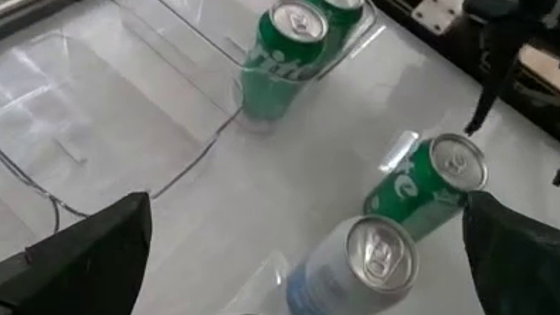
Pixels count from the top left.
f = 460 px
1. Does the blue-and-yellow can near (x=356, y=268) sit beyond the 0.4 metres mark from the camera? (Y/N)
N
2. Need to know how much deeper the spot at (x=136, y=134) is than the spot at (x=142, y=304). Answer in metres. Digits only.
0.073
3. Depth-wise, how much farther is the spot at (x=112, y=7) than the spot at (x=84, y=310)? Answer in metres. Digits only.
0.444
4. Guess how far the spot at (x=434, y=156) is from the lens. Answer in metres. Digits only.
0.377
